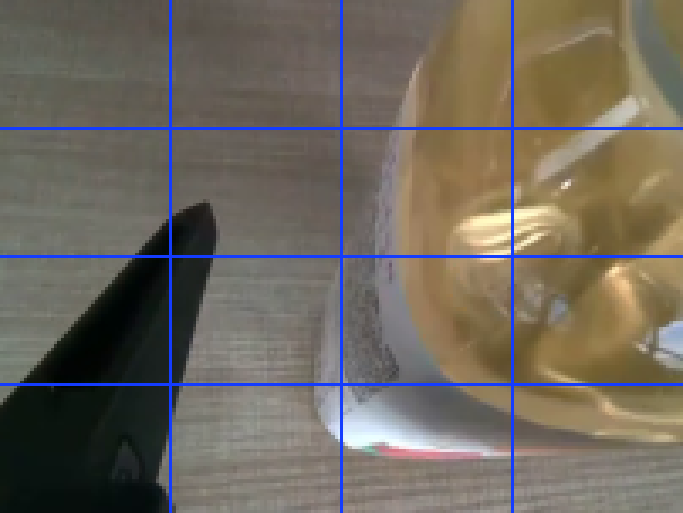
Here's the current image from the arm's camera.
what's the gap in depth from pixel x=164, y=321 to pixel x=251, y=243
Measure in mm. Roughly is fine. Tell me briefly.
Close to 94 mm.
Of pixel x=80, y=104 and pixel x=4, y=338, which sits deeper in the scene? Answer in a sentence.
Pixel x=80, y=104 lies farther out.
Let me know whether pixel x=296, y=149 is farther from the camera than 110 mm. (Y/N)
Y.
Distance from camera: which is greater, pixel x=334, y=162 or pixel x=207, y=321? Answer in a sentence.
It's pixel x=334, y=162.
